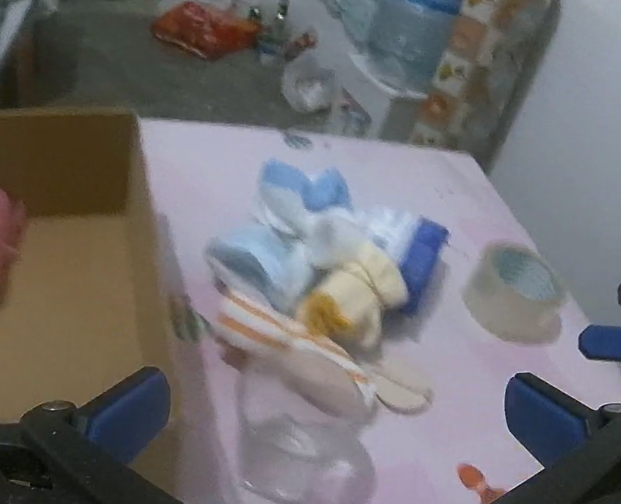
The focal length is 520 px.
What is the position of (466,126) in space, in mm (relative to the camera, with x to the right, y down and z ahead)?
(359, -293, 1155)

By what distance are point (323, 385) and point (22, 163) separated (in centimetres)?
31.0

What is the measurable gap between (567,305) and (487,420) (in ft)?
0.75

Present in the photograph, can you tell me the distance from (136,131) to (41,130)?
83mm

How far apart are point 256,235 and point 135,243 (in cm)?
10.0

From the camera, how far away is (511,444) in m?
0.38

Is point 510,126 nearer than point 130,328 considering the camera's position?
No

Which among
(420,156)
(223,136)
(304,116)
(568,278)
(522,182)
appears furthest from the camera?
(304,116)

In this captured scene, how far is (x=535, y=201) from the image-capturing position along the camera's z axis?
1.14 metres

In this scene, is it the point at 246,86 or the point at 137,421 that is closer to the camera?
the point at 137,421

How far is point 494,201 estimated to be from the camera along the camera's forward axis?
690mm

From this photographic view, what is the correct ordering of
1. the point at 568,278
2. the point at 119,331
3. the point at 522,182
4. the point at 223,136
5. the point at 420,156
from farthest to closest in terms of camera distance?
1. the point at 522,182
2. the point at 568,278
3. the point at 420,156
4. the point at 223,136
5. the point at 119,331

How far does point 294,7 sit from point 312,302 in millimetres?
2258

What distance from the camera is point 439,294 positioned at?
19.94 inches

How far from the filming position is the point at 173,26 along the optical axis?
6.623ft

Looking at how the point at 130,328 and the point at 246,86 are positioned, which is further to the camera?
the point at 246,86

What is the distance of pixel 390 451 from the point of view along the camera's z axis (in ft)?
1.17

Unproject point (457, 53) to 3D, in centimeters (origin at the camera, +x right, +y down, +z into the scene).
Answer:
(32.3, -44.4, 107.9)

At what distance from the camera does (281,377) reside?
365 millimetres

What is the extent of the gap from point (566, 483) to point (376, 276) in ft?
1.13

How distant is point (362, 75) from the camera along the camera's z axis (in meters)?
1.34

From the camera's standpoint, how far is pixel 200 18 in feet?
6.69

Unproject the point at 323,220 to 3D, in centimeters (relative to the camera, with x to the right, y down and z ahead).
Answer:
(1.1, -2.7, 44.3)
